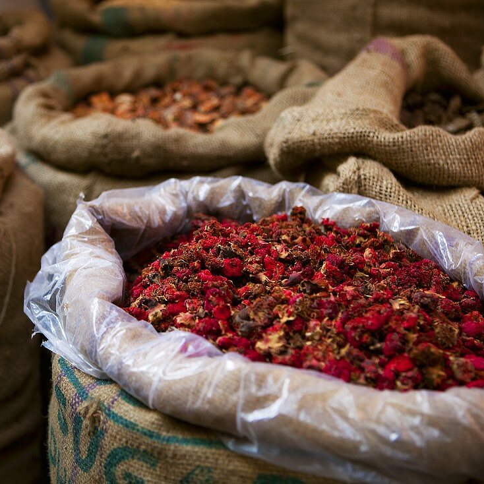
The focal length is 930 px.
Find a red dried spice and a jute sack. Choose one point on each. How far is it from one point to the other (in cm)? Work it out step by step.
Red dried spice: at (319, 302), depth ≈ 97.4 cm
Jute sack: at (146, 134), depth ≈ 139.8 cm
Offset in the image plane ≈ 30.4 cm
Depth offset = 139.8 − 97.4 = 42.4 cm
Total distance = √(offset in the image plane² + depth offset²) = √(30.4² + 42.4²) = 52.2 cm
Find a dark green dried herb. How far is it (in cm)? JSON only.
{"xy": [461, 113], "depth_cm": 150.7}
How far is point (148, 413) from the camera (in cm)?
90.4
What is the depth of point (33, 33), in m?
1.89
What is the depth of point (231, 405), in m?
0.86
